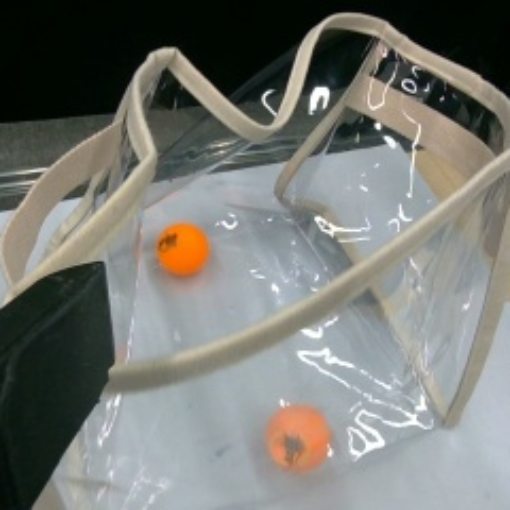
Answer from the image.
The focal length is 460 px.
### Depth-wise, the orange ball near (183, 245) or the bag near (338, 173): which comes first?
orange ball

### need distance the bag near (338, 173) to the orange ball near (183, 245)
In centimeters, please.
18.3

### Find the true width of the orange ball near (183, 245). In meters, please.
0.038

